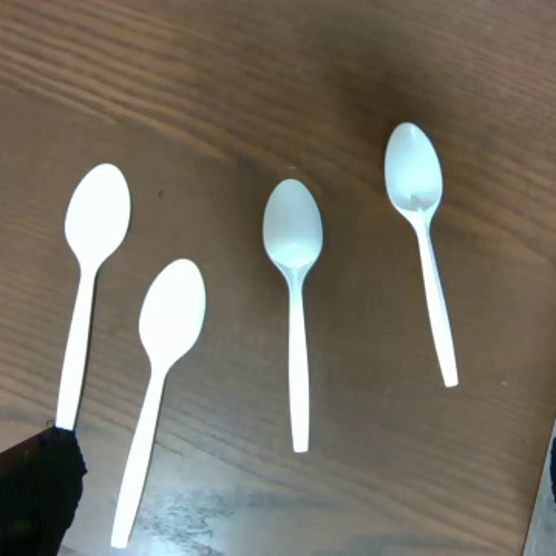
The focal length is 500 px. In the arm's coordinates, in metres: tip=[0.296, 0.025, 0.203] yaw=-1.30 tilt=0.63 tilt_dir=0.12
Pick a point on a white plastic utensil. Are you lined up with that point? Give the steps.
White plastic utensil: at (411, 167)
Going straight down, the gripper lands at: (270, 392)
Error right in the picture ≈ 0.087 m
Error up in the picture ≈ 0.142 m
Picture right, in the arm's axes = (cos(yaw), sin(yaw)) = (cos(-1.30), sin(-1.30)) = (0.267, -0.964)
Picture up, in the arm's axes = (-sin(yaw), cos(yaw)) = (0.964, 0.267)
Move = error right × picture right + error up × picture up = 0.087 × (0.267, -0.964) + 0.142 × (0.964, 0.267) = (0.160, -0.046) m
Goal = tip + move = (0.296, 0.025) + (0.160, -0.046) = (0.456, -0.021) m
Length of the move = √(0.160² + (-0.046)²) = 0.166 m
Lined up (within 0.02 m)? 0.166 ≥ 0.02, so no
